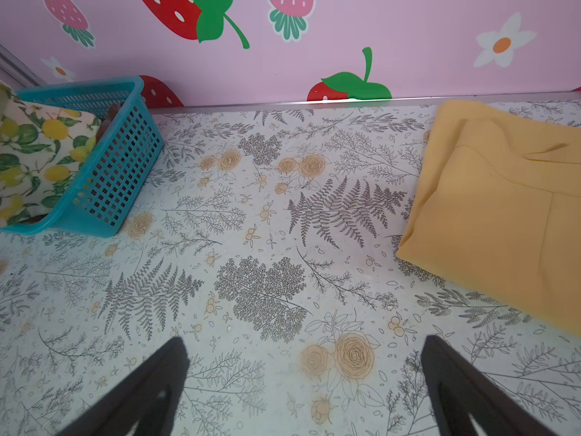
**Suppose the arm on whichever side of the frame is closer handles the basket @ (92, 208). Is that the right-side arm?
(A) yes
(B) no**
B

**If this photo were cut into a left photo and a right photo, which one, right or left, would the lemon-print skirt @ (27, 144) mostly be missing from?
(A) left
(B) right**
B

